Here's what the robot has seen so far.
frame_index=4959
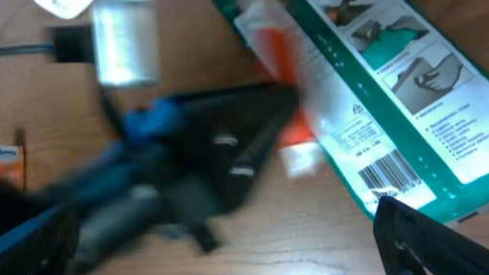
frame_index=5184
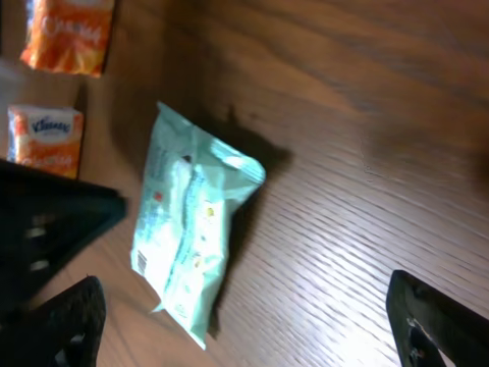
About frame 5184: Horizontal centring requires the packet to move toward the right.
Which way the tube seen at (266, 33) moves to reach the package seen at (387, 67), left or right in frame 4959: right.
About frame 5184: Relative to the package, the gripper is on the right.
